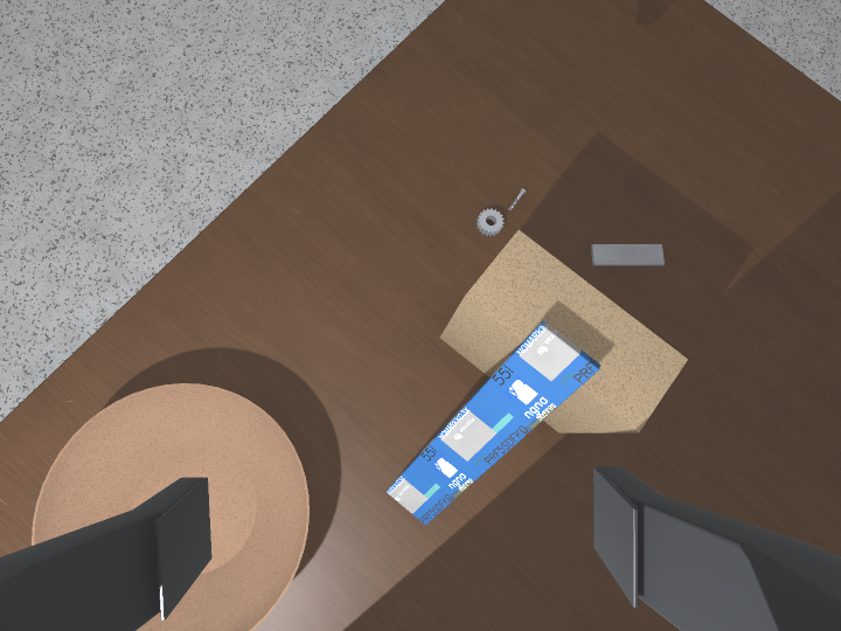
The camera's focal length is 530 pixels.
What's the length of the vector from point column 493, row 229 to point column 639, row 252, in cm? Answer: 14.3
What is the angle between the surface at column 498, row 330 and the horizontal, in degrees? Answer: 89
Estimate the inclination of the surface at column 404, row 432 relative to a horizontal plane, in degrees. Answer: 0
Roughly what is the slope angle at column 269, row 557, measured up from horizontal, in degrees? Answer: 41
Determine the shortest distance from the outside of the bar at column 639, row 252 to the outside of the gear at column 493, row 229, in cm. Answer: 8.7
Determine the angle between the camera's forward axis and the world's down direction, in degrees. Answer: 13
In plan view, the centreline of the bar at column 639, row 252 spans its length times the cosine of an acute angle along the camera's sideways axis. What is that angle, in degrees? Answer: 1
